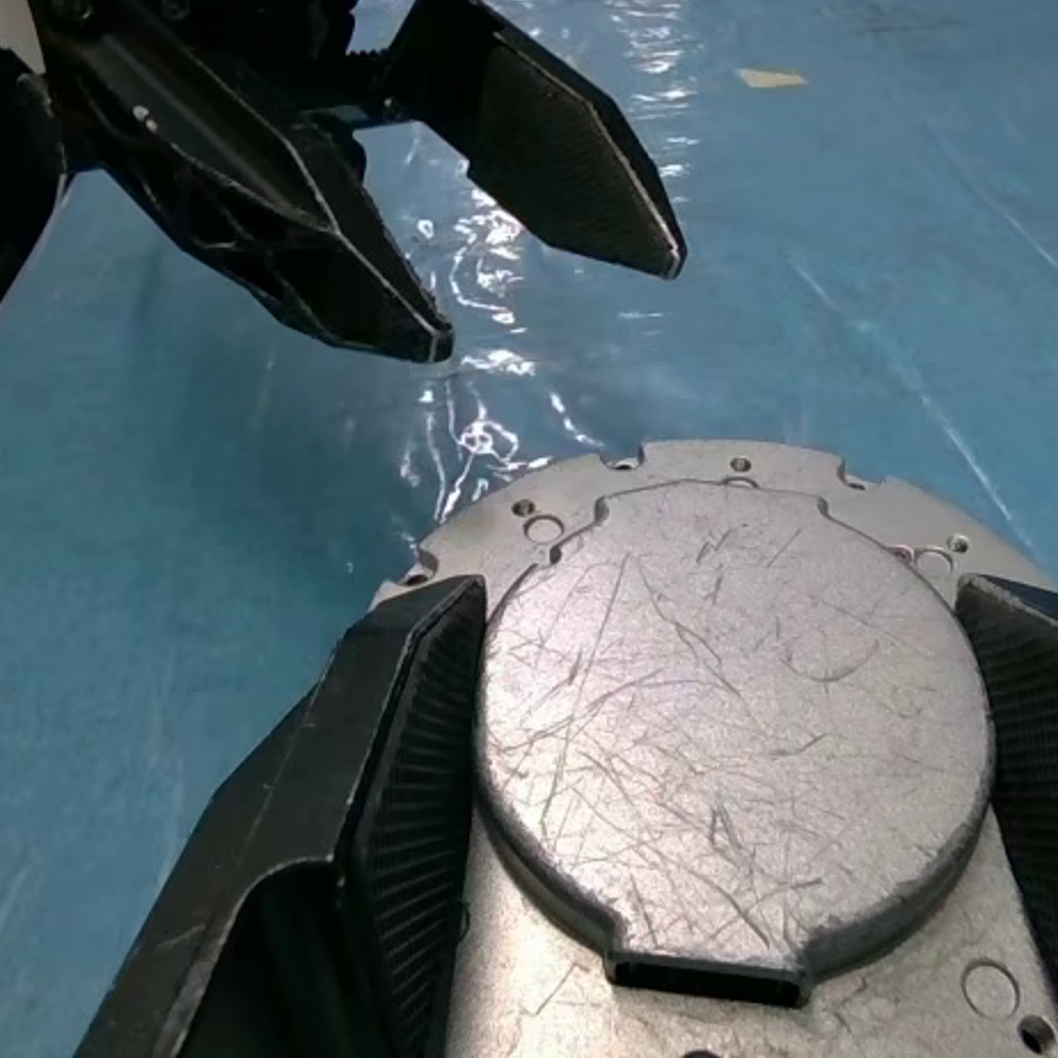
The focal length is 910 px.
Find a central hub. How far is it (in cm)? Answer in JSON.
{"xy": [738, 738], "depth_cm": 8.4}
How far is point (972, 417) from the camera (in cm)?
21.5
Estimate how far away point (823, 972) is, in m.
0.071
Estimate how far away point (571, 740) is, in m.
0.085
